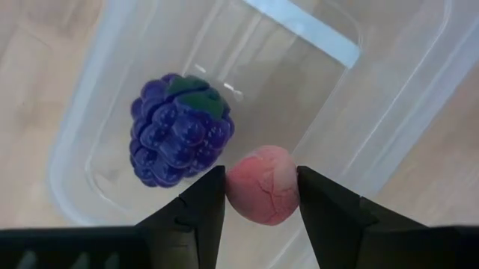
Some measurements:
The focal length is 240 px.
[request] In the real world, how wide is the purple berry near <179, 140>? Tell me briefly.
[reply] Just about 4.8 centimeters.
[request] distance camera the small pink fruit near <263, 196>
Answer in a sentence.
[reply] The depth is 8.9 centimeters.
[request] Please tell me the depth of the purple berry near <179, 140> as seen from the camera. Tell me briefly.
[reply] 10.5 centimeters, roughly.
